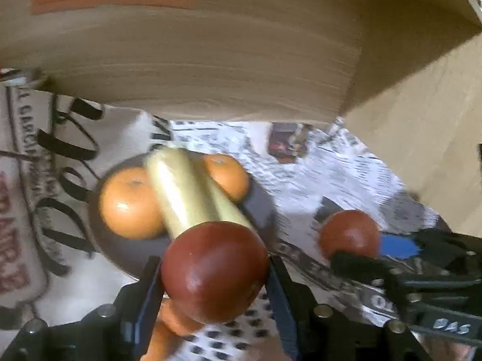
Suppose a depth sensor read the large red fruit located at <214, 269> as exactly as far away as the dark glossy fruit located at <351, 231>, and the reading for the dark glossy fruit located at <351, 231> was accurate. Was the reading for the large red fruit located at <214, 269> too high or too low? too high
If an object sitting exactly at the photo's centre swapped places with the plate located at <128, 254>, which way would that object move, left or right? left
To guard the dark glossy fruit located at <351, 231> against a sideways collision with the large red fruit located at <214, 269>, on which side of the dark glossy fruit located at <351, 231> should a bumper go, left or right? left
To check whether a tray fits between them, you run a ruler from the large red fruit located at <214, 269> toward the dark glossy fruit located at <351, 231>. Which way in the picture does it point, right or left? right
